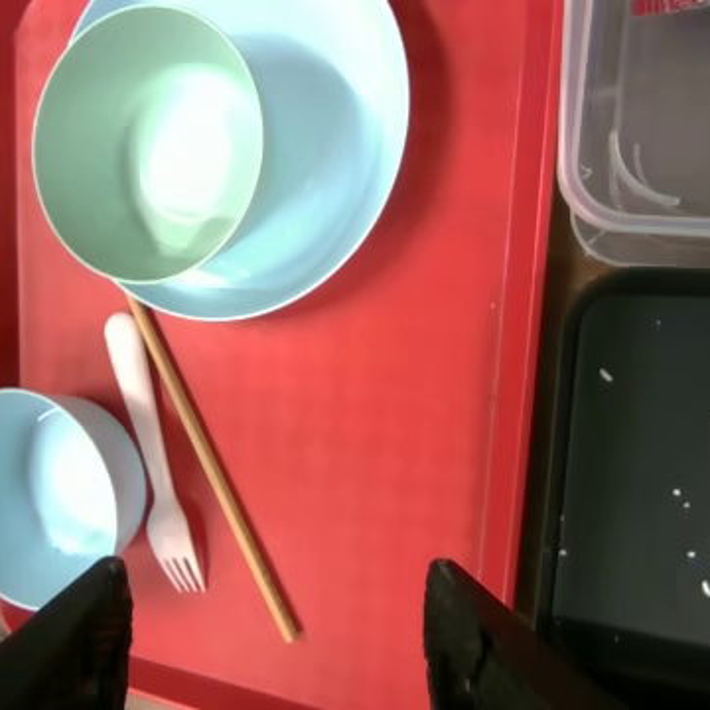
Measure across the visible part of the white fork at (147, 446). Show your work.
True size ≈ 15.6 cm
Edges: (115, 314), (183, 590)
Apparent size = √((183 - 115)² + (590 - 314)²) = 284 px
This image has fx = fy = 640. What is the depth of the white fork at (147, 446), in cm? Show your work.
Depth = focal length · true size / apparent size = 640 · 15.6 / 284 = 35.2 cm
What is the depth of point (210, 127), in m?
0.315
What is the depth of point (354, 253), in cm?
28.1
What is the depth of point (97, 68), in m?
0.298
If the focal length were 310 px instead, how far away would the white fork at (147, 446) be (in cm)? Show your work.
Depth = focal length · true size / apparent size = 310 · 15.6 / 284 = 17.0 cm
